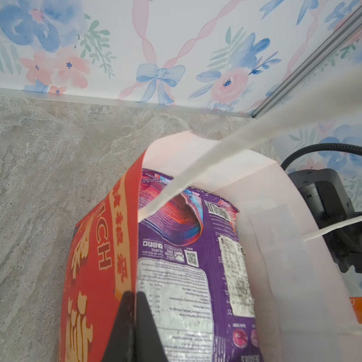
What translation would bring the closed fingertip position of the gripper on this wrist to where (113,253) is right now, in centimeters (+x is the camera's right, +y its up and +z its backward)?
(-1.5, 1.6, -1.4)

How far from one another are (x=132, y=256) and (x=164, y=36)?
0.519 m

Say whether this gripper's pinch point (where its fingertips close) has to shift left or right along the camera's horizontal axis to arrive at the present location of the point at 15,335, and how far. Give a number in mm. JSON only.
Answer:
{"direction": "left", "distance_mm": 195}

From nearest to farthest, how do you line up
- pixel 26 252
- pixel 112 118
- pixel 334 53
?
pixel 26 252 < pixel 112 118 < pixel 334 53

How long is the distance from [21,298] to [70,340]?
174 mm

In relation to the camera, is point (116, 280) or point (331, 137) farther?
point (331, 137)

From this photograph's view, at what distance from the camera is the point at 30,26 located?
329 mm

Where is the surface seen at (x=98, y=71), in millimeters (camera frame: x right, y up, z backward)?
(-200, 248, -460)

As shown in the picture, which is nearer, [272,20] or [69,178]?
[69,178]

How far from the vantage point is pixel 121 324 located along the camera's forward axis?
68 millimetres

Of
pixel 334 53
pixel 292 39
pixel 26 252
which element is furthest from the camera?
pixel 334 53

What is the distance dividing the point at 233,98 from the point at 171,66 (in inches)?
12.15

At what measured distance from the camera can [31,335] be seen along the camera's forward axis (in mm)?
231

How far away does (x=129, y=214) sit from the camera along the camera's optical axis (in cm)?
10.1

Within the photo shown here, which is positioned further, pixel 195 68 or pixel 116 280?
pixel 195 68

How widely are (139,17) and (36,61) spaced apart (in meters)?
0.232

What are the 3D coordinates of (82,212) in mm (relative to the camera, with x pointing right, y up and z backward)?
(-182, -54, -342)

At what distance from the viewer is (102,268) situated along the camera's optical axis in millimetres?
110

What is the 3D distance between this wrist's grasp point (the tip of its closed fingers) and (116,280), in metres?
0.013

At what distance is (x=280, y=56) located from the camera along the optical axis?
2.349 ft

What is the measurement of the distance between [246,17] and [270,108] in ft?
1.307

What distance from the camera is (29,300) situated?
245 mm

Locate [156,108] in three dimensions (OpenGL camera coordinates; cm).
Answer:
(-7.7, 19.9, -59.7)

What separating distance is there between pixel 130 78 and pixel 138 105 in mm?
71

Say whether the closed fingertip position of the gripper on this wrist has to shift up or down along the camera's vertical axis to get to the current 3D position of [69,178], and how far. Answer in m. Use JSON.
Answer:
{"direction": "up", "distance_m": 0.056}

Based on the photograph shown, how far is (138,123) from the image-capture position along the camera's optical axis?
0.529 metres

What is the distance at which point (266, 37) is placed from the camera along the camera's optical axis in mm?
629
